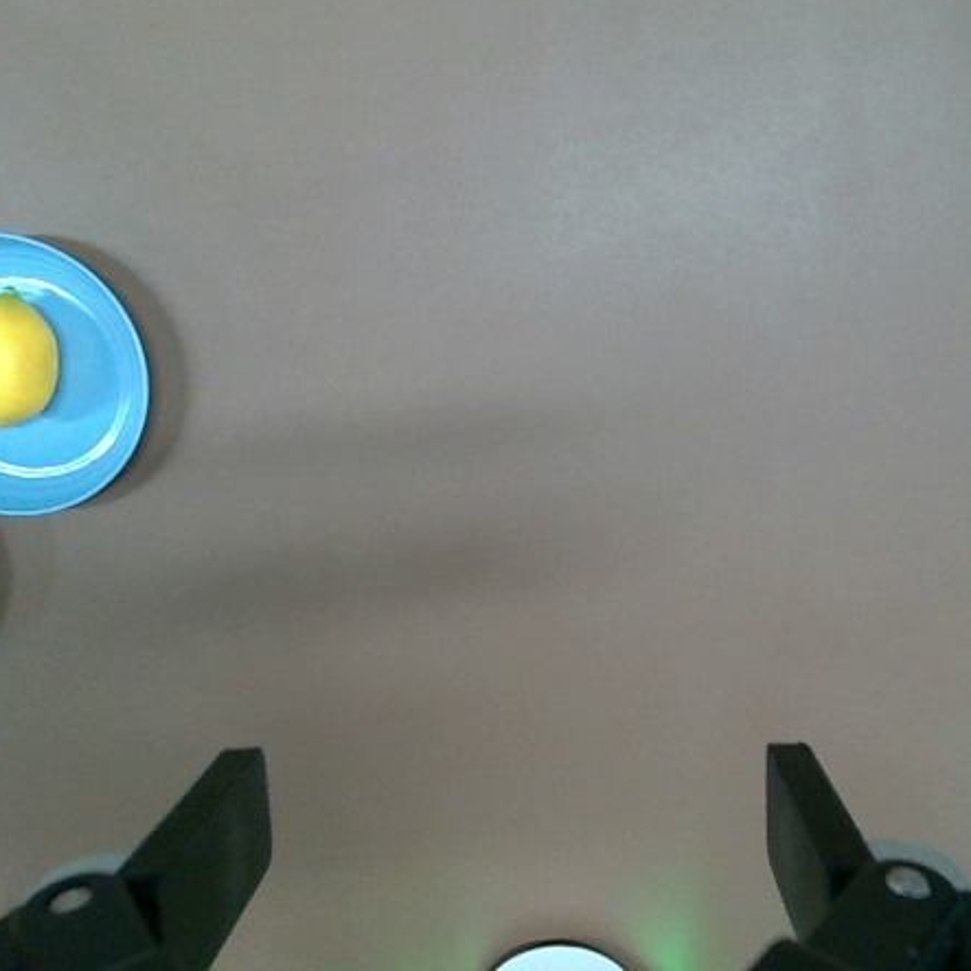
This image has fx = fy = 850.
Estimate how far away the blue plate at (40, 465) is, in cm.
59.9
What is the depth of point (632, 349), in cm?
60.9
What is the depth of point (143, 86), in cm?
57.2
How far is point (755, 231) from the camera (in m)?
0.594
